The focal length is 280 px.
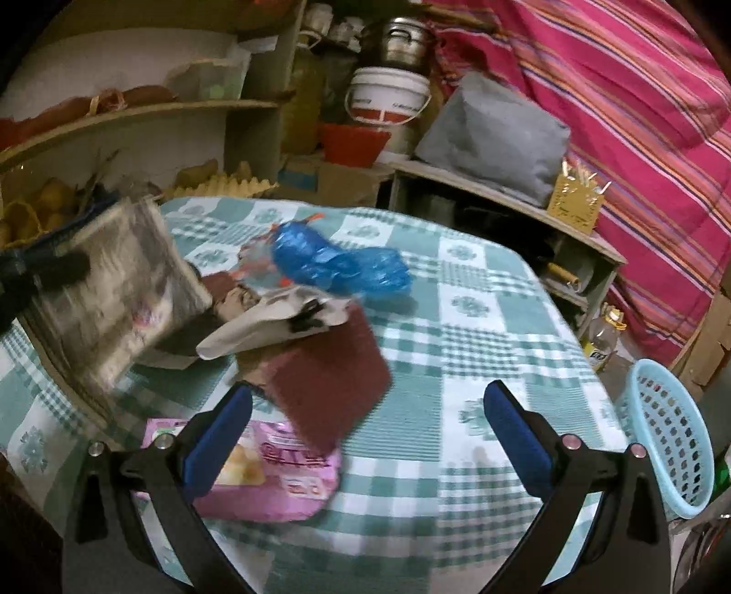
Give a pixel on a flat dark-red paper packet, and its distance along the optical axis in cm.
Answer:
(329, 389), 15.5 cm

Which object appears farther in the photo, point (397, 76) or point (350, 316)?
point (397, 76)

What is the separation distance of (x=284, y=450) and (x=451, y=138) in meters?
0.98

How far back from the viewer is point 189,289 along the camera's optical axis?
159 millimetres

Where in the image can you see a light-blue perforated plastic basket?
(672, 439)

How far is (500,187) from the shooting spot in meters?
0.74

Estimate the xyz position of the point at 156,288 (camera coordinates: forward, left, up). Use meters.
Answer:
(0.138, 0.129, 0.007)

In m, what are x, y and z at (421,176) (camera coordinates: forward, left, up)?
(0.738, -0.156, 0.353)

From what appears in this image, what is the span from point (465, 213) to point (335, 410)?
895 mm

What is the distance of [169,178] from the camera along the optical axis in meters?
0.66

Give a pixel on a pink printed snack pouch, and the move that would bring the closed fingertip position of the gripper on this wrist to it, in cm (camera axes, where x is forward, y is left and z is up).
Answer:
(270, 475), offset (-1.5, 4.9, -5.1)

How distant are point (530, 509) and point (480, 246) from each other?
415 mm

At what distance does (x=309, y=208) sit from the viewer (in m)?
0.45

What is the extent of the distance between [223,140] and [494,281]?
967 millimetres

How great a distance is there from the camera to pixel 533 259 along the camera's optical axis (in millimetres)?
731

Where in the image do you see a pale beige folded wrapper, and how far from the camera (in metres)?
(270, 324), 0.139 metres

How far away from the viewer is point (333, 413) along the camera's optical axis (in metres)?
0.15

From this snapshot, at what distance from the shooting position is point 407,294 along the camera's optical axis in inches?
12.14

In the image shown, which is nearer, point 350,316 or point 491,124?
point 350,316

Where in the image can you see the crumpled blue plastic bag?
(338,264)

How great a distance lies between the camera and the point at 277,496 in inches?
4.12
